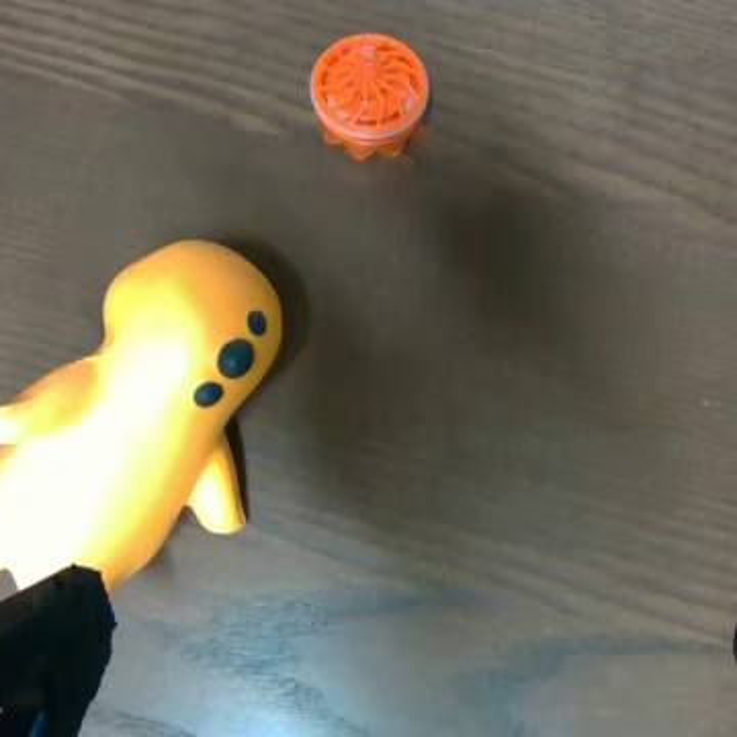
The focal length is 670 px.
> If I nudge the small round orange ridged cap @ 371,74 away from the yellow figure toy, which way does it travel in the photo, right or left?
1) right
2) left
1)
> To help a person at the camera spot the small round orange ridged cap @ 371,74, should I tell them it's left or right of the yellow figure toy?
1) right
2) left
1)
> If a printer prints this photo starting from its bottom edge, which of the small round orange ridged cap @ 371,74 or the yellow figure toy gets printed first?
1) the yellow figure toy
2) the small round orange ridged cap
1)
